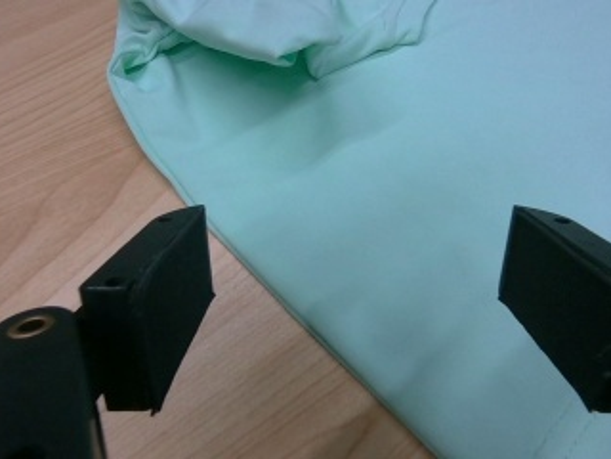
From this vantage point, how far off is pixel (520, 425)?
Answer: 0.115 m
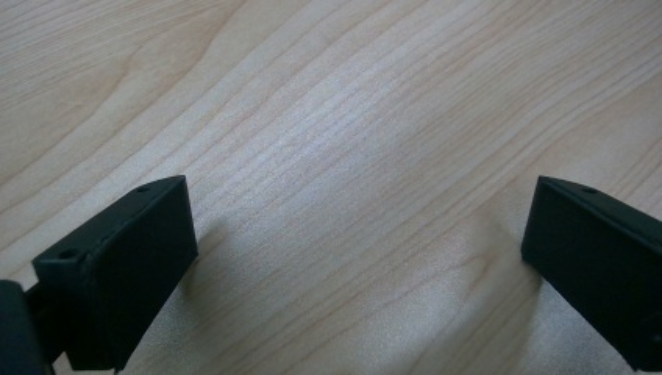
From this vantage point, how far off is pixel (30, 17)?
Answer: 0.133 m
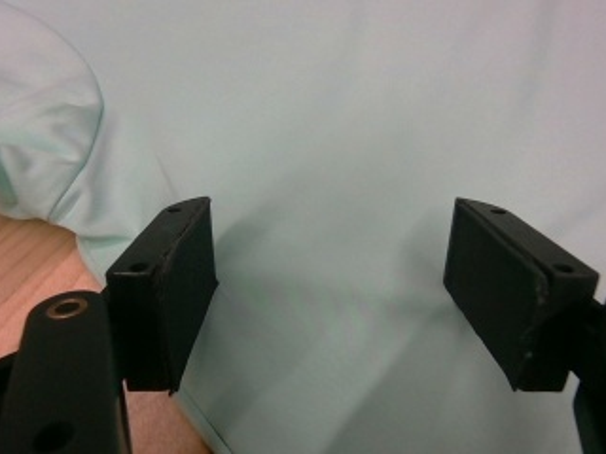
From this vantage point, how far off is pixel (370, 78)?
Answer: 0.142 m
